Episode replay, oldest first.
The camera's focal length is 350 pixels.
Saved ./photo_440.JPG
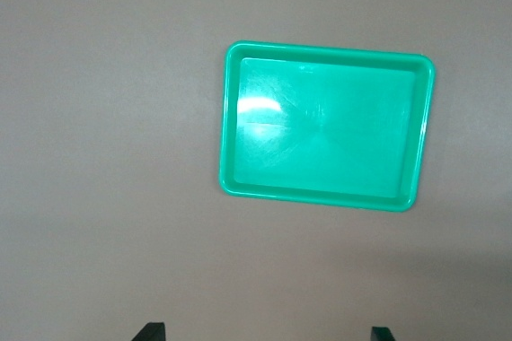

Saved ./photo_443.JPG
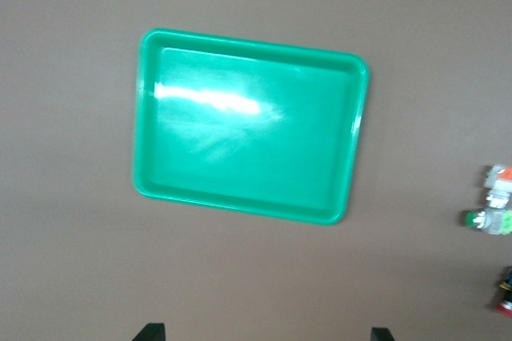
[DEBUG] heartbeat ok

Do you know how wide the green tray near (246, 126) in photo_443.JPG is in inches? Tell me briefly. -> Roughly 13.3 inches.
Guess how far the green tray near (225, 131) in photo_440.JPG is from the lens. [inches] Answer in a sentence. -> I'd estimate 23.1 inches.
